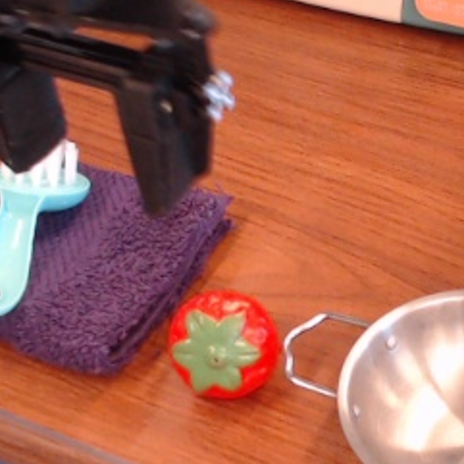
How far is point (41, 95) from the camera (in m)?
0.375
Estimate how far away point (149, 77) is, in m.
0.320
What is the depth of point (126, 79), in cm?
32.6
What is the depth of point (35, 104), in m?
0.374
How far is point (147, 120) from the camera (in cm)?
32.7
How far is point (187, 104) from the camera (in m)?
0.329
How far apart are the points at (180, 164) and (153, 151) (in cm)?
2.3
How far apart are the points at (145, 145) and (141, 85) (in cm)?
2.1
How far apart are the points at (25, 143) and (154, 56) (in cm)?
7.6
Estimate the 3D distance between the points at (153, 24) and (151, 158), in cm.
4.2
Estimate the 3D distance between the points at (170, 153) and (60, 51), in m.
0.044
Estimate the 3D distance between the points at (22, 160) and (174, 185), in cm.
6.1
